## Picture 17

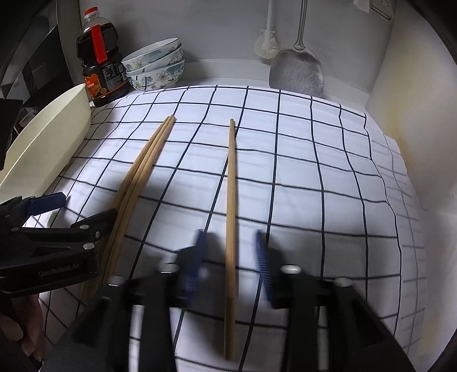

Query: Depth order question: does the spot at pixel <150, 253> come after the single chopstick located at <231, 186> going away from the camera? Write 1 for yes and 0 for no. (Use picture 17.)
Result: 0
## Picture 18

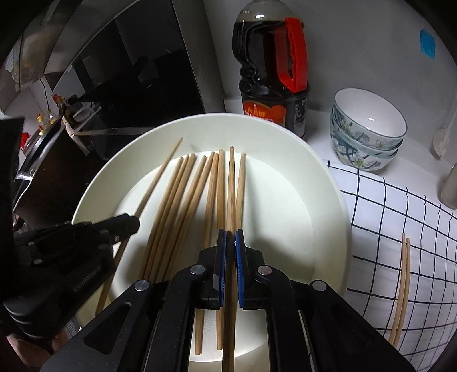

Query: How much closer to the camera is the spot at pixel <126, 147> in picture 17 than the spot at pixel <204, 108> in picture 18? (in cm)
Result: 8.7 cm.
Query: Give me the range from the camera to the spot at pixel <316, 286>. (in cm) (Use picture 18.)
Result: 6.3 cm.
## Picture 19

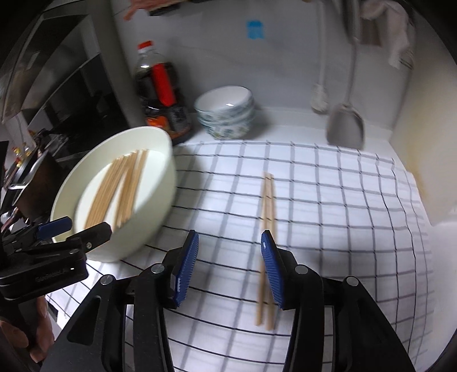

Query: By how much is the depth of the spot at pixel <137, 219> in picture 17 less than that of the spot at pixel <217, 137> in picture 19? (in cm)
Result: 20.9 cm.
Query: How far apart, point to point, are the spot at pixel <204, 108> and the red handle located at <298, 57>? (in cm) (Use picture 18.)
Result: 18.3 cm.
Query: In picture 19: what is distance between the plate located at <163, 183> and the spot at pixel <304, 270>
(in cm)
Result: 20.1 cm.
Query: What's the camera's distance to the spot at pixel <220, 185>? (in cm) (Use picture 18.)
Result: 20.7 cm.
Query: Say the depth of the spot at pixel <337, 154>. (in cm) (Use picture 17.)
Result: 17.8 cm.
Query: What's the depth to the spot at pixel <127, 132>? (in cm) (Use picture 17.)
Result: 20.6 cm.
